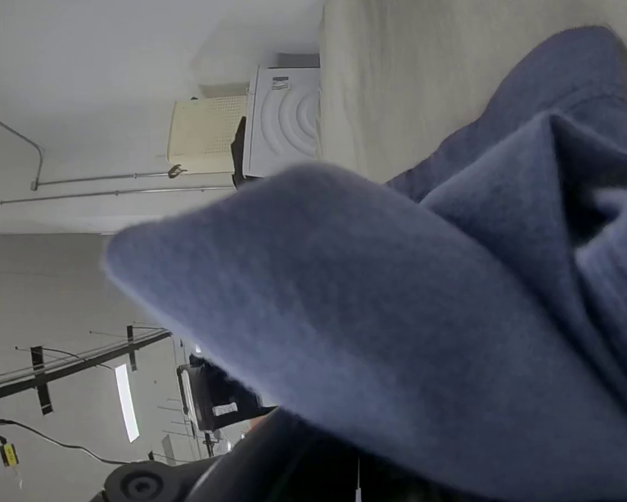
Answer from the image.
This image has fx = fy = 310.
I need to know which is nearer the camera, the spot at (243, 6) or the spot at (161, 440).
the spot at (243, 6)

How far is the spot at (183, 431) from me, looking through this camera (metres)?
3.09 m

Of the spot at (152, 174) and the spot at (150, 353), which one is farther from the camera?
the spot at (150, 353)

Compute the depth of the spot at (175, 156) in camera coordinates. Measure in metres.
1.56 m

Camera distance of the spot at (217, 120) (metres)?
1.58 m

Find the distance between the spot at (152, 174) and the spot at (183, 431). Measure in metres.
2.78 m

